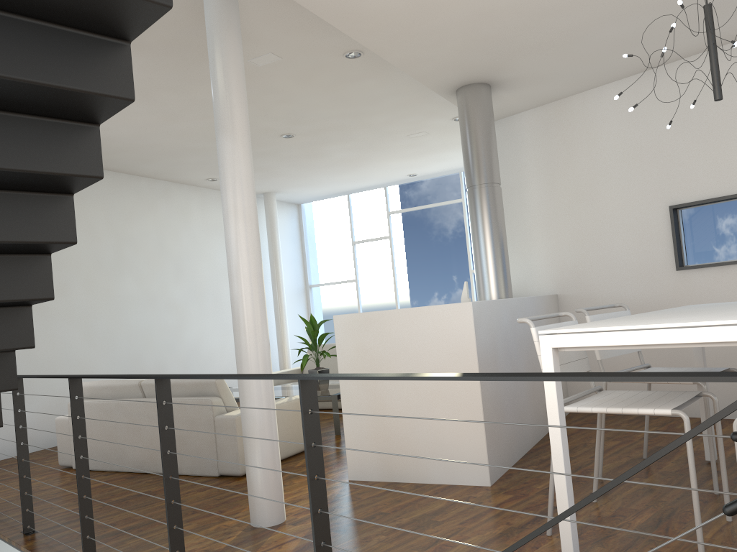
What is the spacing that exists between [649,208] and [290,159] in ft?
11.2

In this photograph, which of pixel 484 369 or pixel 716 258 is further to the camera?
pixel 716 258

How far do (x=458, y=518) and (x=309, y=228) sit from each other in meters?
6.50

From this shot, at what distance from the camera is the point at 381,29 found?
10.1 feet

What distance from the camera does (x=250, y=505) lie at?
2.66 m

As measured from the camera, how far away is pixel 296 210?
862 cm

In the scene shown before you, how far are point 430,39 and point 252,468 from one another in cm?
226

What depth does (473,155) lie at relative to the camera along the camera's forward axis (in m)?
3.97

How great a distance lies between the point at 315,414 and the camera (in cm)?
146

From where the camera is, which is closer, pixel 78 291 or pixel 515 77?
pixel 515 77

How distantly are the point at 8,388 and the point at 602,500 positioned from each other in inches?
96.2

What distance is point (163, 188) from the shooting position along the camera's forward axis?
6.55 m

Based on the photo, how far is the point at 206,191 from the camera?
280 inches

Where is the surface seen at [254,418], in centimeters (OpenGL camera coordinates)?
(-47, -52, -264)

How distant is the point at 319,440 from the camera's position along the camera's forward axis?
146cm

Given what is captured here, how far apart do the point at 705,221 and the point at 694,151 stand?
43 cm

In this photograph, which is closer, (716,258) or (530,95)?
(716,258)

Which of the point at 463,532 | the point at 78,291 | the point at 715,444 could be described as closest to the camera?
the point at 463,532

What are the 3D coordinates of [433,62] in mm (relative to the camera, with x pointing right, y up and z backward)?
(365, 1289, -3573)

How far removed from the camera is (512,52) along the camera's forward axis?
3.54 meters

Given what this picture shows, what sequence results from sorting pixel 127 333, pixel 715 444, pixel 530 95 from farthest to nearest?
1. pixel 127 333
2. pixel 530 95
3. pixel 715 444

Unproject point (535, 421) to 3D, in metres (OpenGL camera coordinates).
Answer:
(0.96, -0.74, -3.68)

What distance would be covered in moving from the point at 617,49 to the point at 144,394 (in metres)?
3.49
